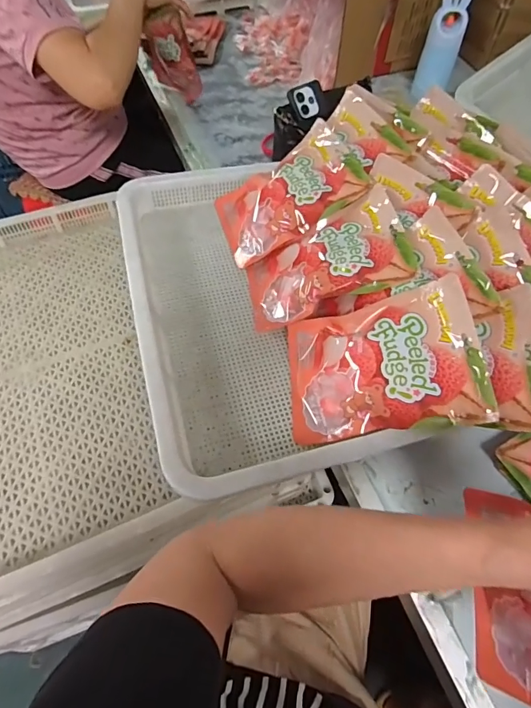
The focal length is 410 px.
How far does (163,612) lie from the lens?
0.250 m

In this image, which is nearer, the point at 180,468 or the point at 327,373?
the point at 180,468

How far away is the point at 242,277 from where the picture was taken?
0.610m

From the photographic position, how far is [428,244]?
501 millimetres

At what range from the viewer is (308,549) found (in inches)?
10.85

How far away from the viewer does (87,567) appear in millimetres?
452

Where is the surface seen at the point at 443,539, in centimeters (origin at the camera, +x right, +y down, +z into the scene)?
(10.9, 11.3, 25.6)

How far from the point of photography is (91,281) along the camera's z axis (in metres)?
0.658

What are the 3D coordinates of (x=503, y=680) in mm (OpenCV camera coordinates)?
(187, 256, 332)

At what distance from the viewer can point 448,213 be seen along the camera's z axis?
1.701ft

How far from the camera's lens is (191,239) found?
0.640 meters

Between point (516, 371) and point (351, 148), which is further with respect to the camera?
point (351, 148)

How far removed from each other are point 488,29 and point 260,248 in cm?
95.3

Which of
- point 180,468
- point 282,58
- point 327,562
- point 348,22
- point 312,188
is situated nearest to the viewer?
point 327,562

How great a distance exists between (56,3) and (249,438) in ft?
2.479

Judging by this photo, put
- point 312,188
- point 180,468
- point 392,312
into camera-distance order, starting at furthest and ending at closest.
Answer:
point 312,188
point 392,312
point 180,468

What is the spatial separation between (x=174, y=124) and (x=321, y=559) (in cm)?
98.2

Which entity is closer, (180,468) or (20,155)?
(180,468)

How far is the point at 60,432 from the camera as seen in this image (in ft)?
1.756

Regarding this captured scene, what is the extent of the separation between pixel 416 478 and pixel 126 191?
57.0 cm

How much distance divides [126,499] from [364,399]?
306 millimetres

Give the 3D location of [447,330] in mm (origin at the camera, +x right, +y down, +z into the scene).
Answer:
(195, -26, 442)

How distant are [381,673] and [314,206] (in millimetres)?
1072
